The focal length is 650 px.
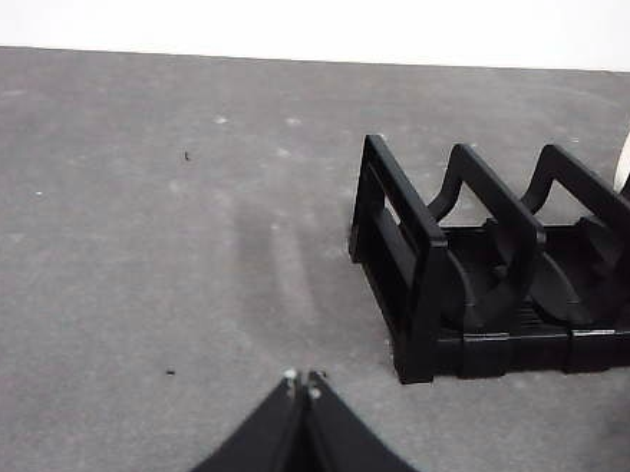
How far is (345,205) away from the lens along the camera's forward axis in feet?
1.490

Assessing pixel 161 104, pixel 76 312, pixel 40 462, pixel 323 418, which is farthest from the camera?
pixel 161 104

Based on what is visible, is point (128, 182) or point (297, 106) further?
point (297, 106)

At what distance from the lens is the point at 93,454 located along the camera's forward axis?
0.832 feet

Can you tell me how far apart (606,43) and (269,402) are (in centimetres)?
81.2

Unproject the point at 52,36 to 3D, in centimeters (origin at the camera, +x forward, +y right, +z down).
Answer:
(71.3, -28.4, -21.6)

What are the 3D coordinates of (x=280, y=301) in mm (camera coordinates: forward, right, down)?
(351, -19, 36)

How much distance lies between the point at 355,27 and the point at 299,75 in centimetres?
10.4

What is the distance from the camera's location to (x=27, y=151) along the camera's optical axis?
19.07 inches

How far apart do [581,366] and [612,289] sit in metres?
0.041

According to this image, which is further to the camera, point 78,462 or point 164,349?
point 164,349

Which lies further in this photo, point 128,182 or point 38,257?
point 128,182

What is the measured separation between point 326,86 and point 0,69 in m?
0.319

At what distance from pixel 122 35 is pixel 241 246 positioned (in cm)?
43.0

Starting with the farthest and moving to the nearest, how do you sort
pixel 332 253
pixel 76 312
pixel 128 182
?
pixel 128 182 → pixel 332 253 → pixel 76 312

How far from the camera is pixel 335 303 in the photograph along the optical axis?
0.356m

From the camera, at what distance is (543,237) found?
287 millimetres

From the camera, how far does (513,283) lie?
0.306 metres

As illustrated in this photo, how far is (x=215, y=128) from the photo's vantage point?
1.826 ft

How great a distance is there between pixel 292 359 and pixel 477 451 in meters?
0.094

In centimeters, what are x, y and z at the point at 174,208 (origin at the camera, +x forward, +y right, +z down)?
(42.8, -9.3, -1.8)

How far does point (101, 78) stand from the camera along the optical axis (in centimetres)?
63.9

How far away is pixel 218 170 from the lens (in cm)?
48.6
